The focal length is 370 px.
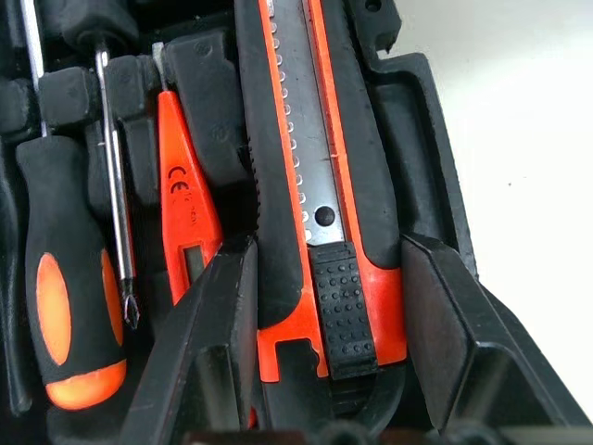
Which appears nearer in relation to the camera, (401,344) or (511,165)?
(401,344)

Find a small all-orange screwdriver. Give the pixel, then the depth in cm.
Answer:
(184, 209), 10.8 cm

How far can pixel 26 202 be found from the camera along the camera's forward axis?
0.117 meters

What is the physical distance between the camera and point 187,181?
4.32 inches

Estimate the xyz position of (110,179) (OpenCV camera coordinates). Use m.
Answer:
(-0.058, -0.014, 0.115)

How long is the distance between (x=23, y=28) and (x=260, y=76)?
0.096 m

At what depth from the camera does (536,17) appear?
0.432 feet

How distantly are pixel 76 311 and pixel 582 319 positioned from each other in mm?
155

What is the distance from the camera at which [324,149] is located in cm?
10.3

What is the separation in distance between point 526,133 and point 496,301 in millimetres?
86

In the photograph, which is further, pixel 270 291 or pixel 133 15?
pixel 133 15

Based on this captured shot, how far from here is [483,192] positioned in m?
0.124

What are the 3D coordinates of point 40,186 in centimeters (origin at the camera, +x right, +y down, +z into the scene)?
(-7.9, -1.1, 11.3)

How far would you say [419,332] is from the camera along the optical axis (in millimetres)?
85

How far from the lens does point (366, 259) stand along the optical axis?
0.096 meters

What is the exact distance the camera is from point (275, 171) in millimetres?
100

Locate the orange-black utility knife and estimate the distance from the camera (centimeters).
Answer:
(320, 194), 10.1 centimeters

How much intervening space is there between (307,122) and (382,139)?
22 mm
